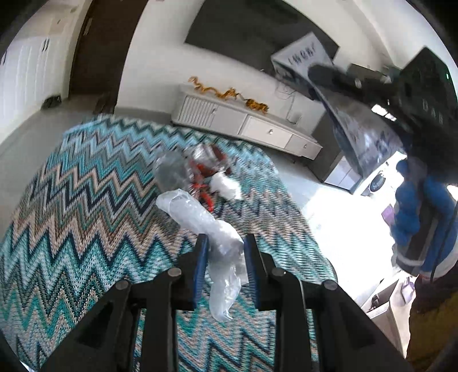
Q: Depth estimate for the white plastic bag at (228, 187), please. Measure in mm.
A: Approximately 357 millimetres.
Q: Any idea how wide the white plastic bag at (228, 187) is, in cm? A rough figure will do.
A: Maybe 4 centimetres.
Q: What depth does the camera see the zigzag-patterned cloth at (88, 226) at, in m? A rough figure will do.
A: I'd estimate 0.19 metres.
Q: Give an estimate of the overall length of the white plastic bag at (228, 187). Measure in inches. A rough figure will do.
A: Roughly 3 inches at its longest.
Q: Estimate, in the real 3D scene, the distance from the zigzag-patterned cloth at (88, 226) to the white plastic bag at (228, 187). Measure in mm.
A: Approximately 268 millimetres.
